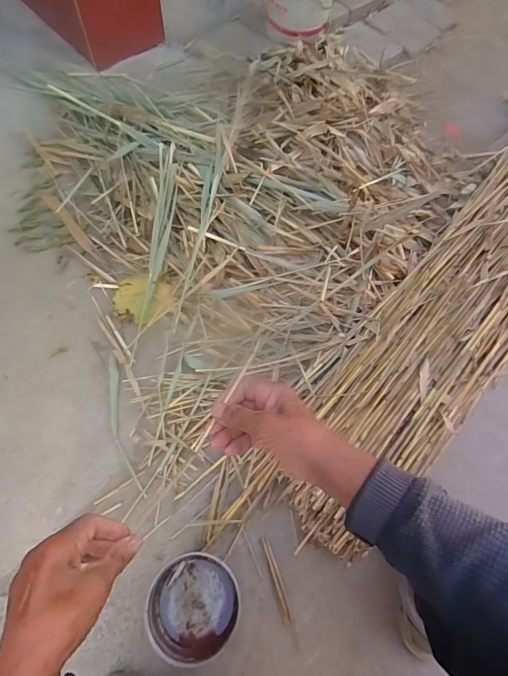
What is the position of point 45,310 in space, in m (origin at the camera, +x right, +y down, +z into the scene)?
(-0.509, -0.066, 0.942)

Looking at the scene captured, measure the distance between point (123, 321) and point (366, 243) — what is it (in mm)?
610

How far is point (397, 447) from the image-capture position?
782 mm

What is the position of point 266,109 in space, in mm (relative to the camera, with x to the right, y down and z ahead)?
(36, -668, 1126)

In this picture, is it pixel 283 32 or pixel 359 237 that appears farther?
pixel 283 32

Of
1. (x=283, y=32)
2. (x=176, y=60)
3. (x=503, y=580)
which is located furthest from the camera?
(x=283, y=32)

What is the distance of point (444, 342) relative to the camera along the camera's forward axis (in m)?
0.89

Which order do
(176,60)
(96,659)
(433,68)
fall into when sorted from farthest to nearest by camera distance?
(433,68)
(176,60)
(96,659)

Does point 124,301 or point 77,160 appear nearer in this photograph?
point 124,301

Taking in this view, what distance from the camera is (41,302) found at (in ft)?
3.11

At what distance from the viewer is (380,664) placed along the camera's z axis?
2.297 ft

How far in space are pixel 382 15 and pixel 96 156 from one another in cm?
151.3

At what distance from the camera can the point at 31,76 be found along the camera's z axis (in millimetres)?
1192

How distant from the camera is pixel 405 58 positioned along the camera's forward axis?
162.4 cm

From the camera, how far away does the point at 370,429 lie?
2.609ft

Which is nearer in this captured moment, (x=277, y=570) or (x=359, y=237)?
(x=277, y=570)

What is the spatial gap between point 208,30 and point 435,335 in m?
1.38

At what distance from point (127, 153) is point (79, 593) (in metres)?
0.95

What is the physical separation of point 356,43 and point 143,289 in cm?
136.1

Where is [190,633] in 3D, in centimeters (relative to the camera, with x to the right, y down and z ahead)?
(-11.5, 53.8, 70.1)

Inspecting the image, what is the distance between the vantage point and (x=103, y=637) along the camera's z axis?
2.276 feet

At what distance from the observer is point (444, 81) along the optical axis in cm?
153.1

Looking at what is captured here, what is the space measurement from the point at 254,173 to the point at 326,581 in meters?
0.92
